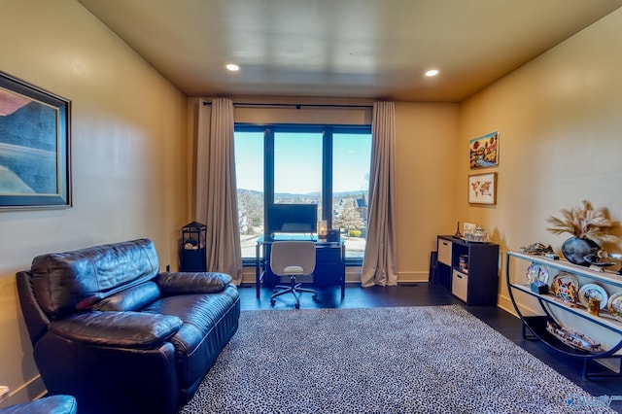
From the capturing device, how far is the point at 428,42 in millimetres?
2531

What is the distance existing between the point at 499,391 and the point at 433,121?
3.59m

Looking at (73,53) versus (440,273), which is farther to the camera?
(440,273)

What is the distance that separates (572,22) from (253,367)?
3.90m

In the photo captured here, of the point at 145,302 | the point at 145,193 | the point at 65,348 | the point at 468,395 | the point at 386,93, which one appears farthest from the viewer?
the point at 386,93

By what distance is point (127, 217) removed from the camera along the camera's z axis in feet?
8.83

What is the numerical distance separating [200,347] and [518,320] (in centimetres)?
326

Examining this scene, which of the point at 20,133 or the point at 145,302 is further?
the point at 145,302

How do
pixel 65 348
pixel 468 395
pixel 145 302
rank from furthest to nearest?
pixel 145 302
pixel 468 395
pixel 65 348

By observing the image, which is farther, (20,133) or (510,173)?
(510,173)

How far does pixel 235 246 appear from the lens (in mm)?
3988

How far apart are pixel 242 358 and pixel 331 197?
2682mm

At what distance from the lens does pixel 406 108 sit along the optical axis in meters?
4.13

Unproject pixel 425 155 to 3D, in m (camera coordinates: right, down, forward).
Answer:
(1.82, -0.81, 4.18)

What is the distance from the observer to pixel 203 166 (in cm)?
389

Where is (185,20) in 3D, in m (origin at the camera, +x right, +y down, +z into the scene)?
(-1.08, -1.60, 2.26)

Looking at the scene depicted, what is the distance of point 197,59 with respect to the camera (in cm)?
290

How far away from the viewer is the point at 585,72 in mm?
2316

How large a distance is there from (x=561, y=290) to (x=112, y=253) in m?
3.76

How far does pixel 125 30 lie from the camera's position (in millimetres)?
2404

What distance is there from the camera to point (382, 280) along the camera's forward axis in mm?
4074

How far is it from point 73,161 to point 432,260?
4.49 meters

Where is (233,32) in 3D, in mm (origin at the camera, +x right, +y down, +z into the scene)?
(-711, -1605, 2408)
